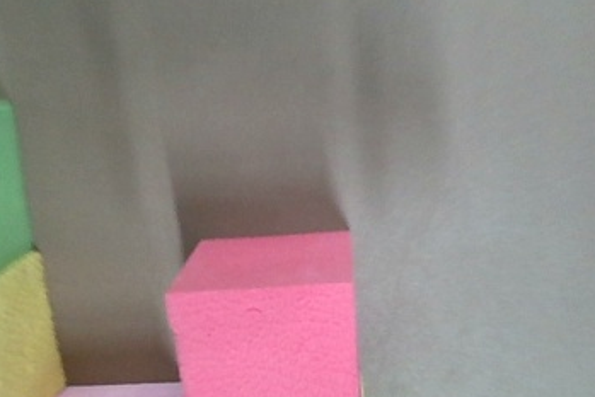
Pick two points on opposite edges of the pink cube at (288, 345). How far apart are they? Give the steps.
Real size ~ 5.2 cm
Edges: (178, 353), (355, 341)
Size in pixels = sqrt((355 - 178)**2 + (353 - 341)**2) = 177 px
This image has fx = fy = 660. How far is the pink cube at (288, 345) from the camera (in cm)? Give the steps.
Depth = focal length * real size / size in pixels = 660 * 5.2 / 177 = 19.4 cm
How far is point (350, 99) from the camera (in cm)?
24.7
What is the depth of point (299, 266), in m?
0.209
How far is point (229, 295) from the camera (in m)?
0.189
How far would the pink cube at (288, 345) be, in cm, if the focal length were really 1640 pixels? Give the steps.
Depth = focal length * real size / size in pixels = 1640 * 5.2 / 177 = 48.2 cm
